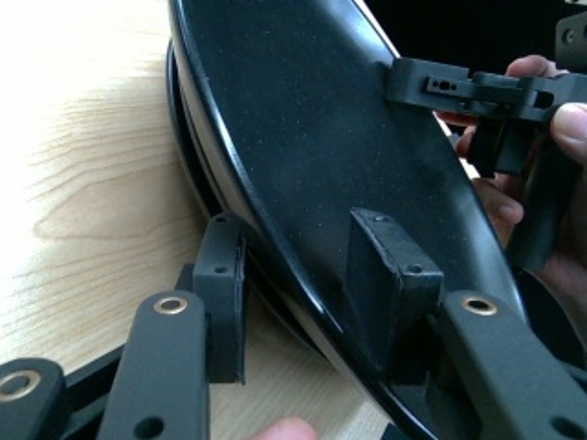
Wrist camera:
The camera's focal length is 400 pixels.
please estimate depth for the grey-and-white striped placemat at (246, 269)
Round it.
Not in frame
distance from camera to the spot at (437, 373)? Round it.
0.08 m
